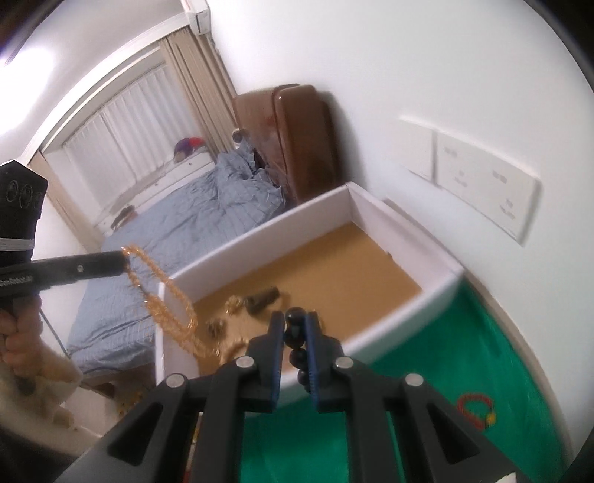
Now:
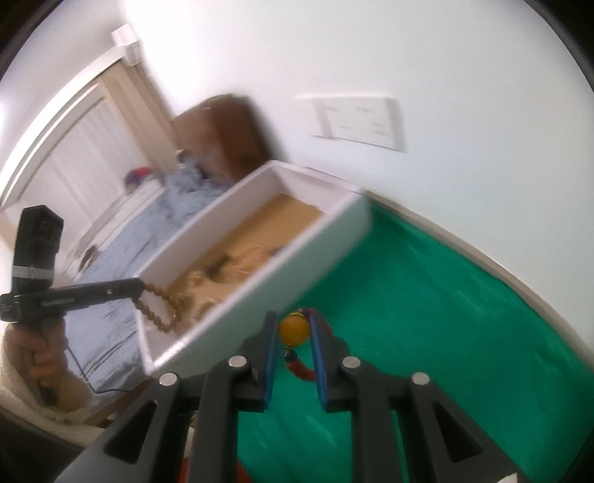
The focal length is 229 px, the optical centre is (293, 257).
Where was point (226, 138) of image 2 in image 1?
[297, 139]
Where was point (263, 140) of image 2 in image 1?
[339, 149]
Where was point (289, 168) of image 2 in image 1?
[370, 201]
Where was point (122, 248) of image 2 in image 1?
[158, 218]
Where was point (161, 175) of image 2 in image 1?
[213, 151]
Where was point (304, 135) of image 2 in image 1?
[397, 164]
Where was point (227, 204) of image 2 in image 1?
[286, 225]
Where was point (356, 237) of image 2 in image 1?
[432, 315]
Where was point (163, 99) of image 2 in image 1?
[228, 74]
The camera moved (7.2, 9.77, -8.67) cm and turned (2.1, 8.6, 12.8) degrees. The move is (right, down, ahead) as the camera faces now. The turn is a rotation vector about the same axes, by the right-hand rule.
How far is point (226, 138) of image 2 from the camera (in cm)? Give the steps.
In image 1: (297, 139)
Lens distortion: too large to triangulate
Depth: about 61.1 cm
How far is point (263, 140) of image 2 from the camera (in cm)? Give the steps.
In image 1: (339, 149)
Lens distortion: too large to triangulate
Depth: about 70.2 cm
